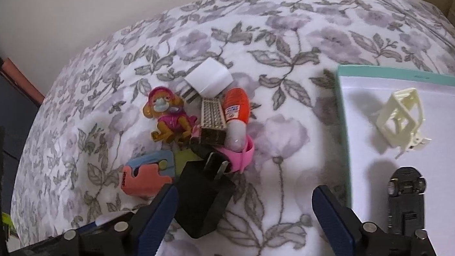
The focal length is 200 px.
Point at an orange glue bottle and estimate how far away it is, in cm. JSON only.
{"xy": [237, 108], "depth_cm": 18.0}
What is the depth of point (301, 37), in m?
0.243
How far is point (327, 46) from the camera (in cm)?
22.6
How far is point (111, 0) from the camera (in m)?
0.388
